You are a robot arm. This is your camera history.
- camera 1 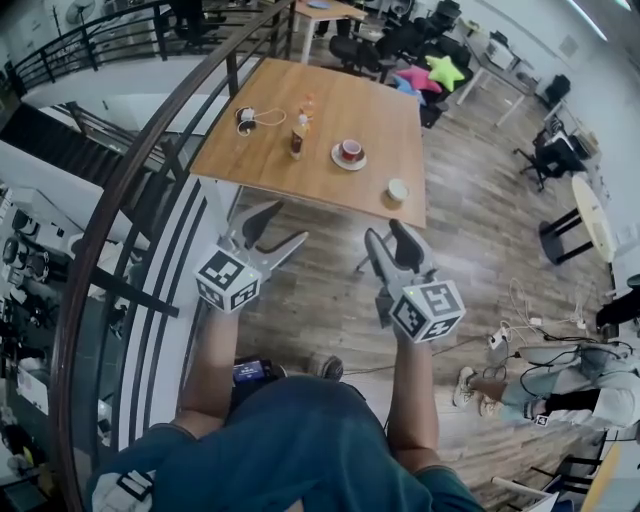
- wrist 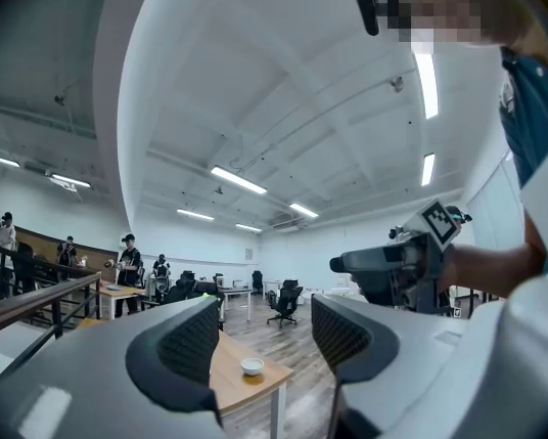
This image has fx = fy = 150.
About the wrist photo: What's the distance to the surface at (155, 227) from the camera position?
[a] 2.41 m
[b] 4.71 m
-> [b]
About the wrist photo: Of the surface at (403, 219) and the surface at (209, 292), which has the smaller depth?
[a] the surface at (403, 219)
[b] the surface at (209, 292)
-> [b]
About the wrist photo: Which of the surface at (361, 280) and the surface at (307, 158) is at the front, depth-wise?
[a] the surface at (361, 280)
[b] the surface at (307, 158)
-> [a]
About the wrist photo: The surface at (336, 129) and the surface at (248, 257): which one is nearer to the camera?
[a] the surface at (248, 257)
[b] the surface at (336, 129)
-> [b]
